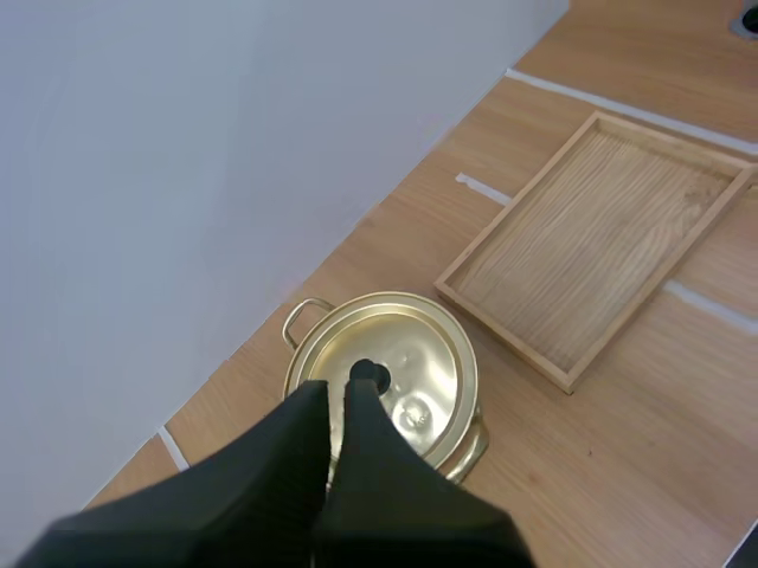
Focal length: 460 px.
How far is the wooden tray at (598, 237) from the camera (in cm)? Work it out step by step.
Physical span: about 16.1 cm
Opposite edges: (536, 174), (660, 281)
Span in pixels = sqrt((660 - 536)^2 + (281 - 174)^2) = 164 px
Depth = focal length * physical span / span in pixels = 460 * 16.1 / 164 = 45.2 cm
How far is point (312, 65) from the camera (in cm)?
40.8
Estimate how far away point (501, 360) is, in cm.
42.1
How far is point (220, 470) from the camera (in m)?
0.07
